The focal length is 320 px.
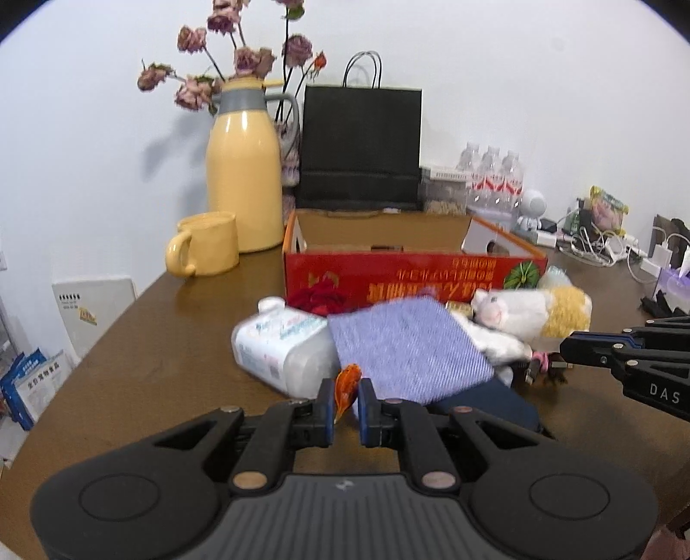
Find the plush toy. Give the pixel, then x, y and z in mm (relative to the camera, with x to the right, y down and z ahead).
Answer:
(534, 313), at (174, 2, 259)

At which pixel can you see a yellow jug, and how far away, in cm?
[243,181], 48.2 cm

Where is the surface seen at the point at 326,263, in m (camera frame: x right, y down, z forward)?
(-0.020, -0.048, 0.322)

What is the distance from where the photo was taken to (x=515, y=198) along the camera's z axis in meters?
0.728

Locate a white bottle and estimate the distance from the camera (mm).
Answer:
(275,344), 226 mm

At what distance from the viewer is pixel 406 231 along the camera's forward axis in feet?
1.795

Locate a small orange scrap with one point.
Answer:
(349, 374)

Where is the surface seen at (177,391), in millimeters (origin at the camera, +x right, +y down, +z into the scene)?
(-139, 67, 234)

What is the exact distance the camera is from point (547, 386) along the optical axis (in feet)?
0.807

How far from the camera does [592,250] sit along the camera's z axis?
673 millimetres

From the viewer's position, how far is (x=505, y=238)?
446 millimetres

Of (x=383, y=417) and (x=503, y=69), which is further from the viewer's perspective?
(x=503, y=69)

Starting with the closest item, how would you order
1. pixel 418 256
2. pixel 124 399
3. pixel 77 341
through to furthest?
pixel 124 399, pixel 418 256, pixel 77 341

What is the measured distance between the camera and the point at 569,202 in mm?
774

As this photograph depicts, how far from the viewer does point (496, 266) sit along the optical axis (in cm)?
34.6

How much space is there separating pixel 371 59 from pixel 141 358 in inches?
30.88

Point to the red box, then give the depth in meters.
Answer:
(409, 279), 0.342 meters

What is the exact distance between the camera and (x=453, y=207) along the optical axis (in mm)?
672

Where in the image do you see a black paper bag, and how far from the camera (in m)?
(362, 145), 0.614 m

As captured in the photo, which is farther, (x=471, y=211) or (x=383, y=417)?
(x=471, y=211)

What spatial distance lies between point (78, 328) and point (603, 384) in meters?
1.428

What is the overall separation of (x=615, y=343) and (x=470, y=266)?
197 millimetres

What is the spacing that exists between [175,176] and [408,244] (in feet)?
2.063
